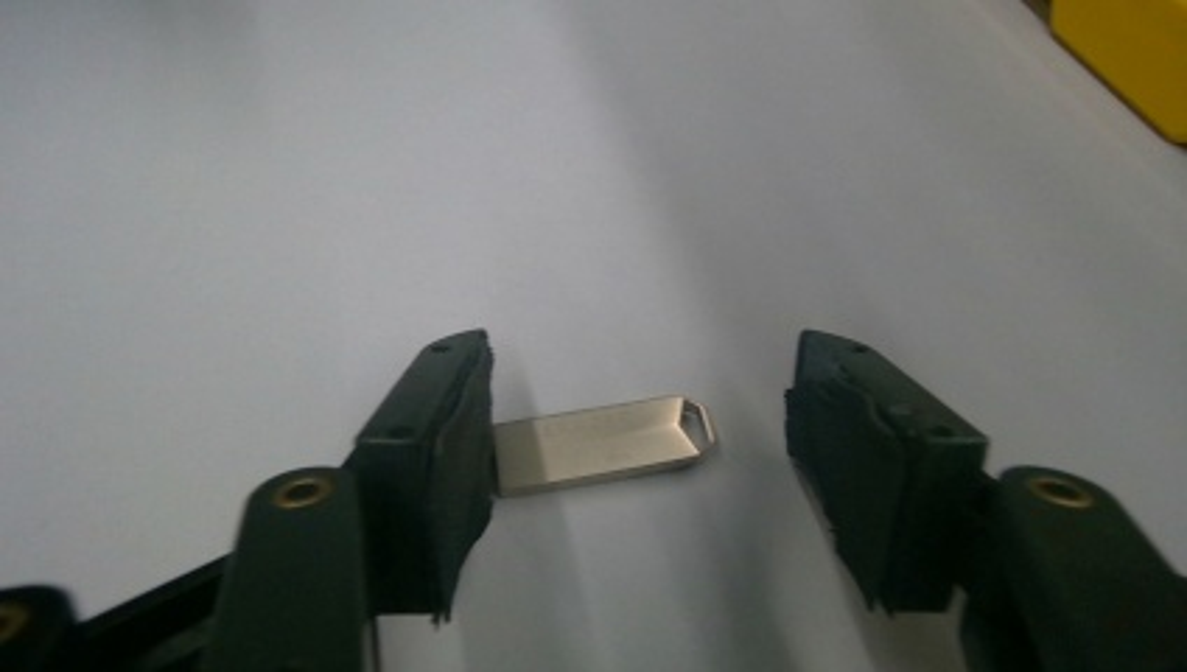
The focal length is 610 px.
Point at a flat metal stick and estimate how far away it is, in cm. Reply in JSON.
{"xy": [603, 446], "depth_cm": 10.8}
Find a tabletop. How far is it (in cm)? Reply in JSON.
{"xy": [421, 169], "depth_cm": 14.2}
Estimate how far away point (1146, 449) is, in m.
0.113
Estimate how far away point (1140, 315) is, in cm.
12.9
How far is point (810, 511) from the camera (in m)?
0.105
